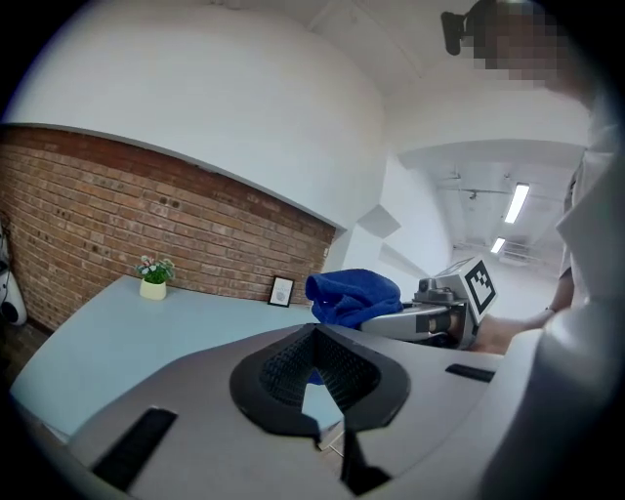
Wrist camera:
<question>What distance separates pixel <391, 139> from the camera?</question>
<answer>99.3 centimetres</answer>
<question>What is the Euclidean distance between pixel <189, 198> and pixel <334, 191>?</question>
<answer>87.8 centimetres</answer>
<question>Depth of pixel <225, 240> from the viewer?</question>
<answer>77.5 centimetres</answer>
